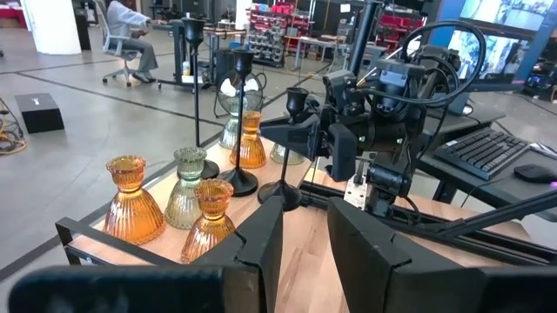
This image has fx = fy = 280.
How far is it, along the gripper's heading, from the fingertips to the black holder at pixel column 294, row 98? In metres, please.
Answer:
0.352 metres.
